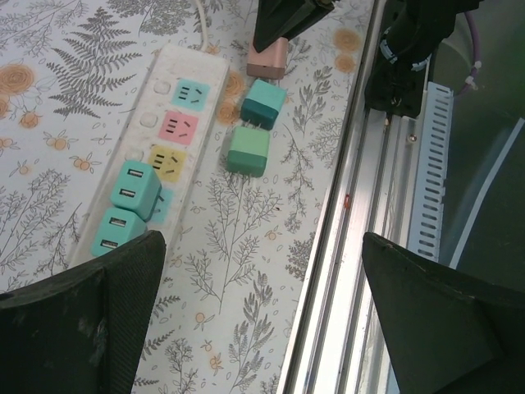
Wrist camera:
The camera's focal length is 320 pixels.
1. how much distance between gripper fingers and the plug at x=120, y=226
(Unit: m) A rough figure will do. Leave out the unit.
0.15
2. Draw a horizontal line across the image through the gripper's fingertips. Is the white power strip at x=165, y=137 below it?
no
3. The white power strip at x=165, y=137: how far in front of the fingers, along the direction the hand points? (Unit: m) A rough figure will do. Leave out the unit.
0.17
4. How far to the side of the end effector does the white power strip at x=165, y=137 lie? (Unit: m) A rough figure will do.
0.10 left
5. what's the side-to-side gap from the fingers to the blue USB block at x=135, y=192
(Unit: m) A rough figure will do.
0.10 left
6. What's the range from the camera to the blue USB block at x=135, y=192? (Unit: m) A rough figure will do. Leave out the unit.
0.26
